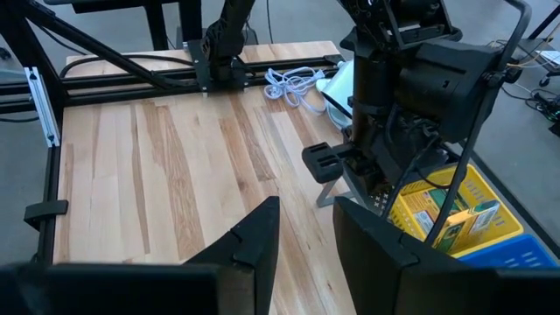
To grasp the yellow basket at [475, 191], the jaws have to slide right.
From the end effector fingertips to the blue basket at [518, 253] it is 41.2 centimeters.
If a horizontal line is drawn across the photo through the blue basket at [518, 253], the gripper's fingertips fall above it.
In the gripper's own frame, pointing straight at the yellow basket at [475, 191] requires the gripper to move down.
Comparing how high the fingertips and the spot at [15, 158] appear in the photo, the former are lower.
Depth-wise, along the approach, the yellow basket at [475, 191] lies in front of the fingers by 28.0 centimeters.
